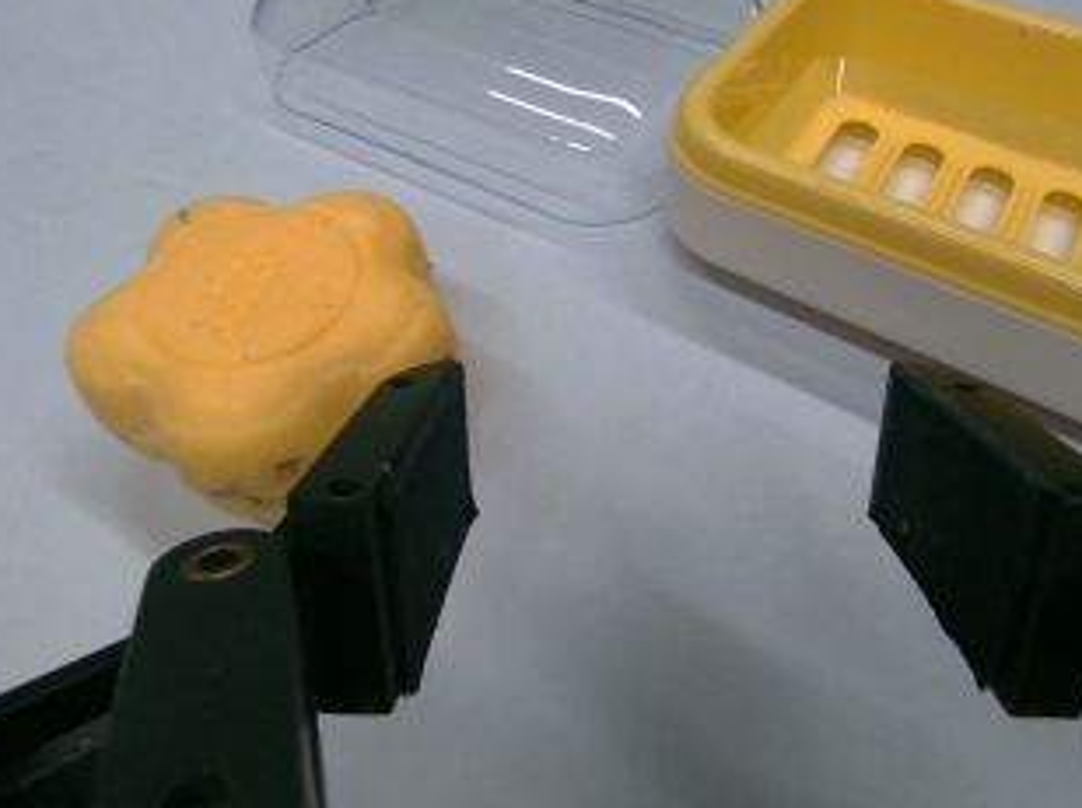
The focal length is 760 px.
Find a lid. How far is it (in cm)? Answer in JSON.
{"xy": [502, 71], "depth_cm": 22.9}
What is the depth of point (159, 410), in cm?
12.0
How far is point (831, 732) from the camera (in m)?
0.12
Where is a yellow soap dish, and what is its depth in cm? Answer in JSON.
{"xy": [1038, 190], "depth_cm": 18.4}
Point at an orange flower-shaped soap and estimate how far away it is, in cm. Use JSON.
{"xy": [278, 309], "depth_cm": 12.6}
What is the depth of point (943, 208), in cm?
18.0
